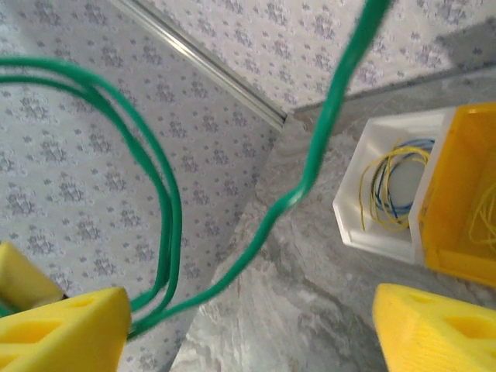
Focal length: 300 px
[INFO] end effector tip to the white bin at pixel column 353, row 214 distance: 36.5 centimetres
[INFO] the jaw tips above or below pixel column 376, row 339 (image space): above
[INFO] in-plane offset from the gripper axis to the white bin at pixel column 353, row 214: 14.7 centimetres to the right and 14.6 centimetres down
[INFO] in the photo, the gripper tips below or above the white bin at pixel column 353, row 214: below
